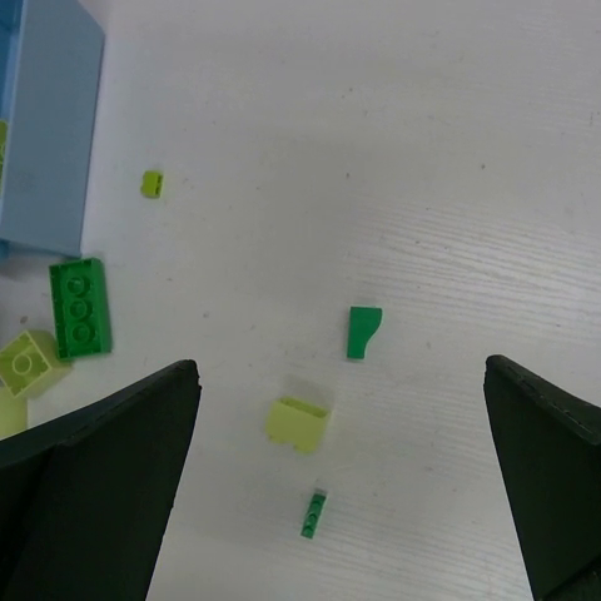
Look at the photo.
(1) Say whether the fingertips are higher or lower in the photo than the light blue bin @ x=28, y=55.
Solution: Lower
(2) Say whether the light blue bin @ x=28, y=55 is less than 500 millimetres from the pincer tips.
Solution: Yes
